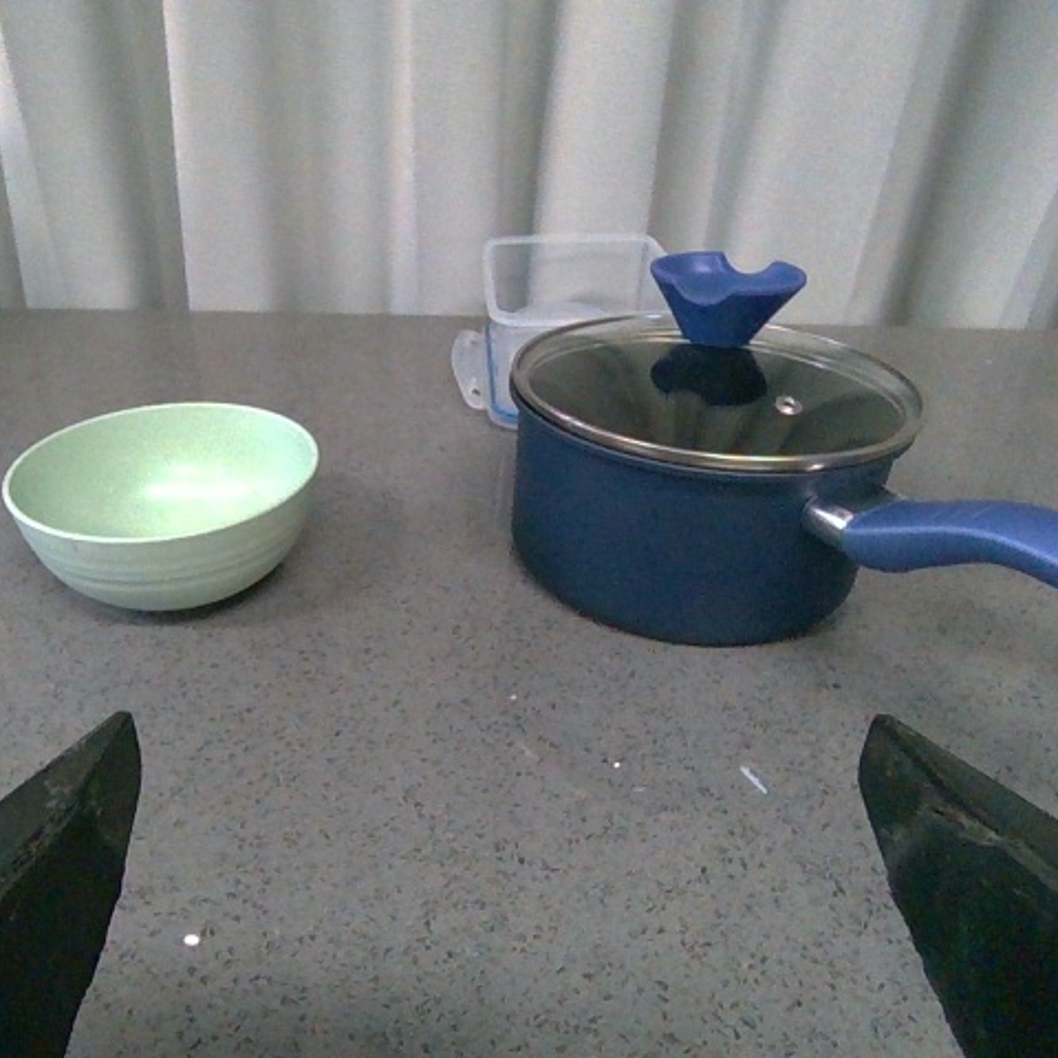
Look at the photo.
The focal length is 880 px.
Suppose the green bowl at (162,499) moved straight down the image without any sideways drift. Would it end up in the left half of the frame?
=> yes
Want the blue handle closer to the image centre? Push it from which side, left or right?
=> right
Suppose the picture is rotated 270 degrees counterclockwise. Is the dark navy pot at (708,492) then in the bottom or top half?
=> bottom
